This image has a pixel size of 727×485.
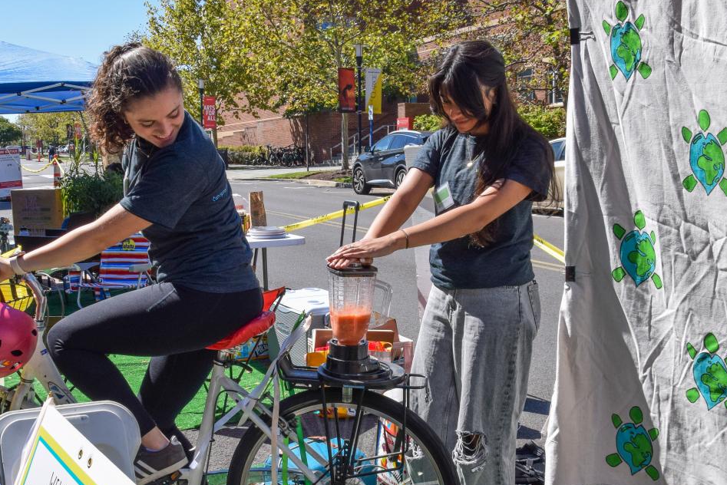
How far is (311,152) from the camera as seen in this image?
52.7 m

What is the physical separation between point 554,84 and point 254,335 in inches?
779

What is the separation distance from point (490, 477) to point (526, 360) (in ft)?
1.48

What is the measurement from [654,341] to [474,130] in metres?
1.04

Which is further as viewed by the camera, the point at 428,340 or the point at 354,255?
the point at 428,340

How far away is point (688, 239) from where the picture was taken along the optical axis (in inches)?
125

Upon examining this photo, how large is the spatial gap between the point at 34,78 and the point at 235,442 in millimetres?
8423

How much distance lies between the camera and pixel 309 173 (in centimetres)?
3933

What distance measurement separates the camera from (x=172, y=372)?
323 cm

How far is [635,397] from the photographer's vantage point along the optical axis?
3.46m

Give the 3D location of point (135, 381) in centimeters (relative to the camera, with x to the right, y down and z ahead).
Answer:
(-168, 102, 655)

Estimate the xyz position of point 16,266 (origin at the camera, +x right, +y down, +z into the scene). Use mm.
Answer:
(-1123, 78, 2865)

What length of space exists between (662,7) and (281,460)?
6.84 feet

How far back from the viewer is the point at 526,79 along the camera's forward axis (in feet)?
77.8

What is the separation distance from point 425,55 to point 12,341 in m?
44.4

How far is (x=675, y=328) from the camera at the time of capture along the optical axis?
327 centimetres

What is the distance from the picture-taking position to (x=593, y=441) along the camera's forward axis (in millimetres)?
3556

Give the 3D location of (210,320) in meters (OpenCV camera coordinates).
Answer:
(-0.52, 0.27, 3.03)

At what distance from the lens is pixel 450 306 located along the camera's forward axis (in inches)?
131

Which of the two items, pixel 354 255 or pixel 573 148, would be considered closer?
pixel 354 255
